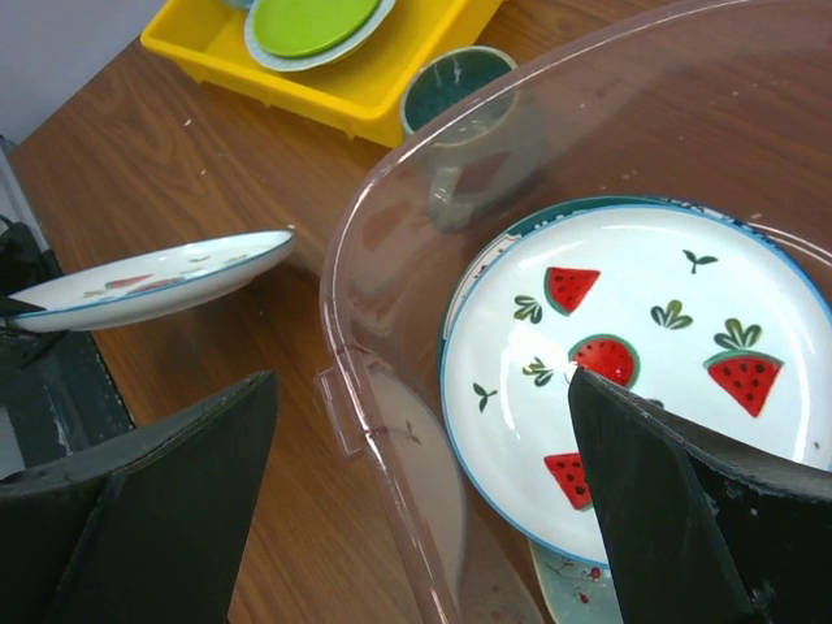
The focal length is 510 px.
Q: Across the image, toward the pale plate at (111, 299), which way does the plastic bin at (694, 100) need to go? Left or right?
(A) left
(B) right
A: (A)
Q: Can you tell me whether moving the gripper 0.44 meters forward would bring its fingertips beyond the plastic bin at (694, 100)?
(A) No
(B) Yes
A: (B)
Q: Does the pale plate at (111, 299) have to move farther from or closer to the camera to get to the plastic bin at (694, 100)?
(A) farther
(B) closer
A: (A)
